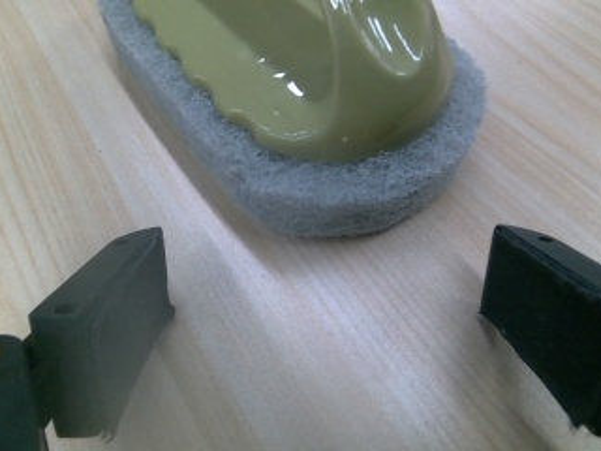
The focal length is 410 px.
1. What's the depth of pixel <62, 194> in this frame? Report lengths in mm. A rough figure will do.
118
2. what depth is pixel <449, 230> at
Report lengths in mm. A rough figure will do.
115
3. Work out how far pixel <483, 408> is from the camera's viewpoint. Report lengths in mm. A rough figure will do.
93
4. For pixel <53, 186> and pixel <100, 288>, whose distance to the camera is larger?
pixel <53, 186>
